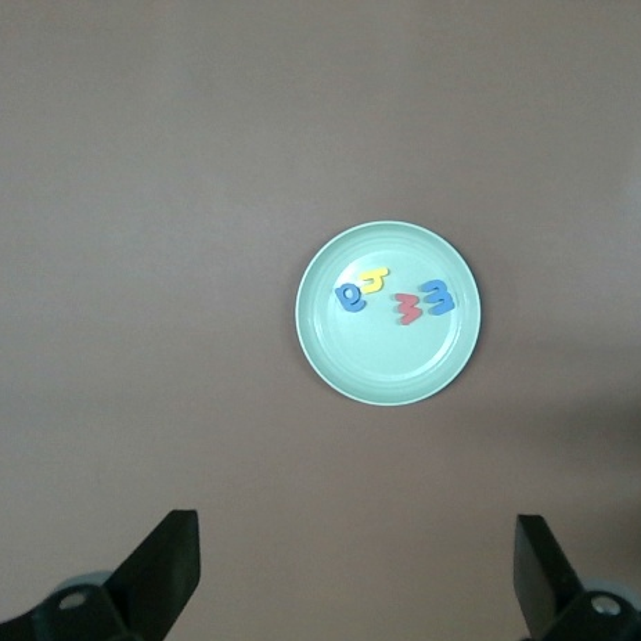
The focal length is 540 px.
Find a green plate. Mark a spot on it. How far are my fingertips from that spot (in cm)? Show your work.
Where the fingertips would meet: at (358, 541), depth ≈ 16.4 cm
Green plate: at (385, 349), depth ≈ 59.9 cm
Ahead = object depth − fingertip depth = 59.9 − 16.4 = 43.5 cm
Right of the fingertips ≈ 0.3 cm
Down from the fingertips ≈ -5.0 cm
Distance = √(ahead² + right² + down²) = √(43.5² + 0.3² + (-5.0)²) = 43.8 cm
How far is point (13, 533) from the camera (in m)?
0.635
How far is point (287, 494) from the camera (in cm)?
62.5
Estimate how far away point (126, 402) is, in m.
0.618
